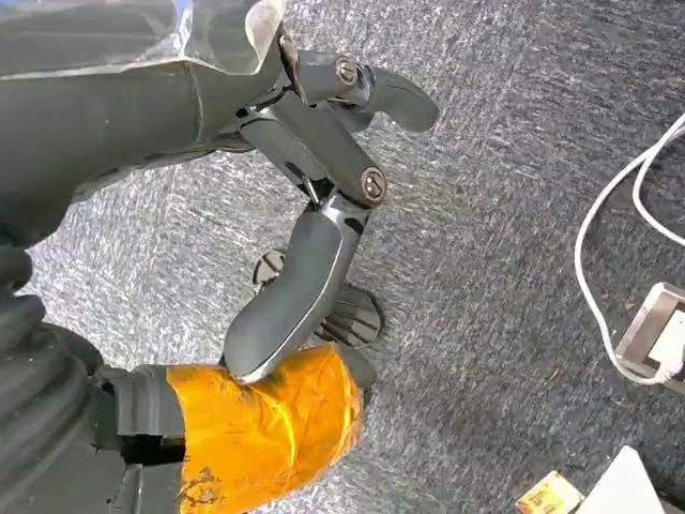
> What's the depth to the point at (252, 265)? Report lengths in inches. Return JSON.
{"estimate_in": 31.6}
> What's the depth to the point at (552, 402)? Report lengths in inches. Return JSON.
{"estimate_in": 24.4}
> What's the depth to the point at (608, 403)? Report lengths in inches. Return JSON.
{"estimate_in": 23.3}
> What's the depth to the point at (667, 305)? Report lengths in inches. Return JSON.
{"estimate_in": 21.6}
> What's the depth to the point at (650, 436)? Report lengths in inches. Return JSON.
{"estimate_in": 22.6}
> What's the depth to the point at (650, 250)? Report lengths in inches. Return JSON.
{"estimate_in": 21.8}
